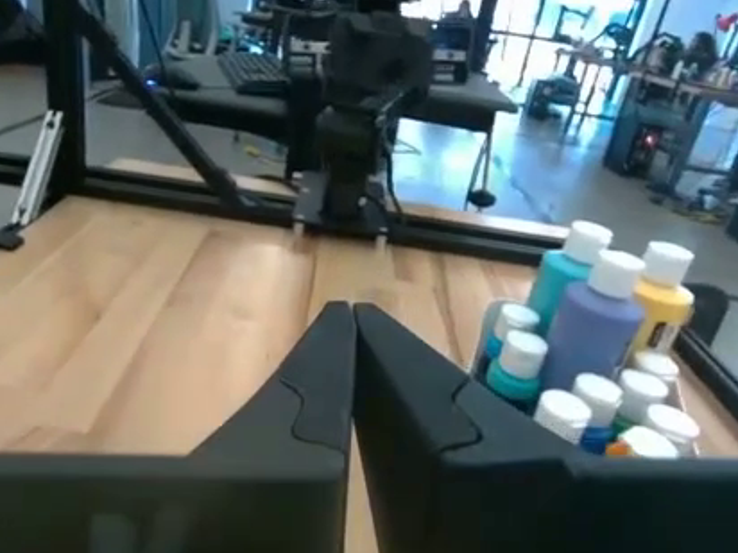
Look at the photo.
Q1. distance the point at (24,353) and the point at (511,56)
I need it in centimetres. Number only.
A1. 520.3

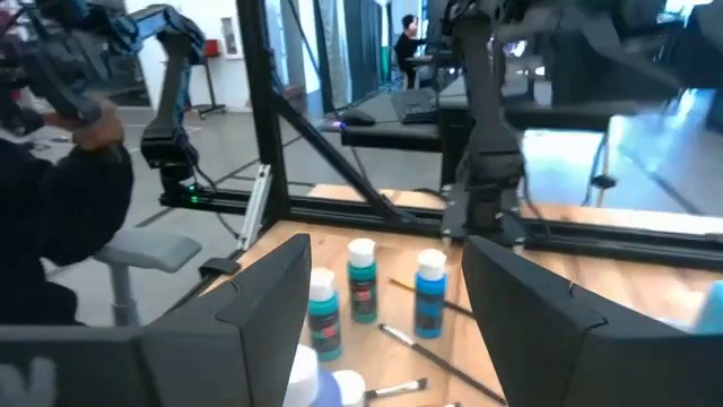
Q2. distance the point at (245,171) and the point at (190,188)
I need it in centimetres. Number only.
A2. 271.8

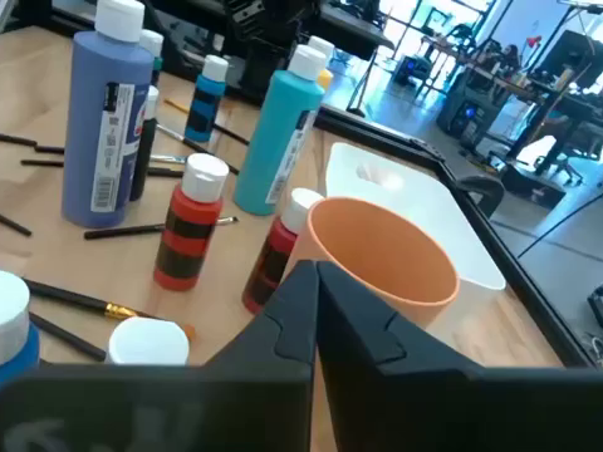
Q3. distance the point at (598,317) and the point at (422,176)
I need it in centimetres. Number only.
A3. 273.8

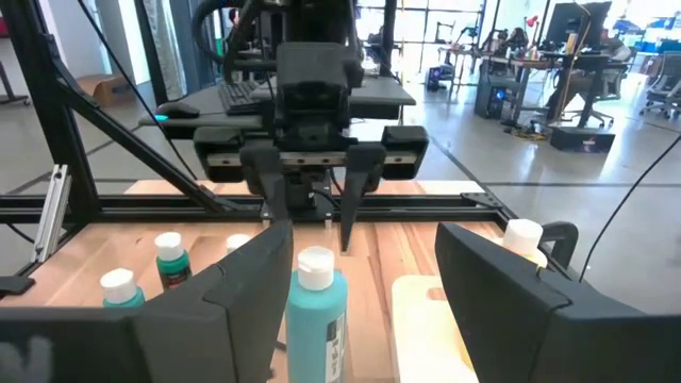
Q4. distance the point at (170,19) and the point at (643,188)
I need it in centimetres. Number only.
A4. 550.5

